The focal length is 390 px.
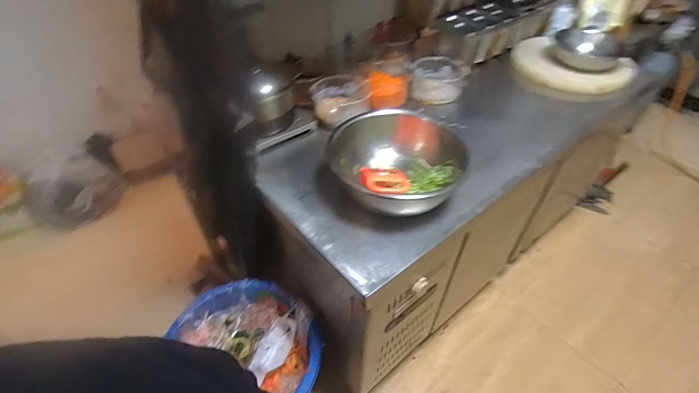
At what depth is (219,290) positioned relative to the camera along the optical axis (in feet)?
3.811

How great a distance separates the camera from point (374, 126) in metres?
0.976

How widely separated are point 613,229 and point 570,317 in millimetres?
625

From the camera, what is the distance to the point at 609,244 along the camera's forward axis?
1.882 metres

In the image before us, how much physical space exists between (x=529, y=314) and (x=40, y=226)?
2.279 meters

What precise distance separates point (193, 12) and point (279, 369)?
915 millimetres

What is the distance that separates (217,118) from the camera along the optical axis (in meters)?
0.829

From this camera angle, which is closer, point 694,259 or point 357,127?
point 357,127

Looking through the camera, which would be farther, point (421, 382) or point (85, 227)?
point (85, 227)

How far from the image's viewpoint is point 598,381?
143.4 cm

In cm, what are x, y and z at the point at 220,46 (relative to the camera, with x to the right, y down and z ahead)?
(-33.4, -38.9, 98.3)

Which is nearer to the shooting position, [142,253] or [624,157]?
[142,253]

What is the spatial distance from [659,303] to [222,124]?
1.880 meters

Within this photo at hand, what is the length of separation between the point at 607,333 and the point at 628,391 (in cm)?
21.7

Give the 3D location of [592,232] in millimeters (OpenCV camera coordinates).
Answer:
(1186, 178, 1915)

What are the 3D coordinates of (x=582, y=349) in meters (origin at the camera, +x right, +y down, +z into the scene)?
(0.903, 0.593, 1.526)

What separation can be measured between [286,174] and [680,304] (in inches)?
69.04

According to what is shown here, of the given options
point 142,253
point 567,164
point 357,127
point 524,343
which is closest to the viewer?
point 357,127

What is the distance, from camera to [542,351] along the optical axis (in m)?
1.507

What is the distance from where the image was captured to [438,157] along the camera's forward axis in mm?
1002

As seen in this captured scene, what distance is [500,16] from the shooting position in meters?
1.472

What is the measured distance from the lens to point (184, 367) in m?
0.626

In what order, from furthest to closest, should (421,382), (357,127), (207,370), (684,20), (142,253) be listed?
(684,20), (142,253), (421,382), (357,127), (207,370)
